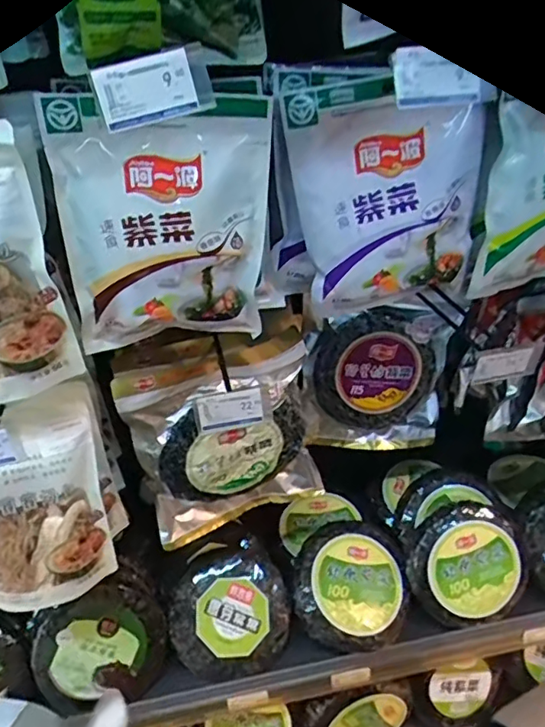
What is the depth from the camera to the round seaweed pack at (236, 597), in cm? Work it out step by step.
Opposite edges: (226, 535), (226, 680)
True size across the view ≈ 25.3 cm
Apparent size = 680 - 535 = 145 px
Focal length ≈ 560 px
Distance = focal length * true size / apparent size = 560 * 25.3 / 145 = 97.7 cm
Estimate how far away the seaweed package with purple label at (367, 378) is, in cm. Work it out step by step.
Opposite edges: (300, 372), (442, 371)
True size across the view ≈ 25.1 cm
Apparent size = sqrt((442 - 300)^2 + (372 - 371)^2) = 142 px
Distance = focal length * true size / apparent size = 560 * 25.1 / 142 = 99.0 cm
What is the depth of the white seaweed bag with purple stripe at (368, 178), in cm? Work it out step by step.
Opposite edges: (380, 72), (380, 302)
True size across the view ≈ 24.5 cm
Apparent size = 302 - 72 = 230 px
Distance = focal length * true size / apparent size = 560 * 24.5 / 230 = 59.7 cm
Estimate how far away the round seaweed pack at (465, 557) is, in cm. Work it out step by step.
Opposite edges: (466, 501), (465, 627)
True size across the view ≈ 22.5 cm
Apparent size = sqrt((466 - 465)^2 + (627 - 501)^2) = 126 px
Distance = focal length * true size / apparent size = 560 * 22.5 / 126 = 100.0 cm
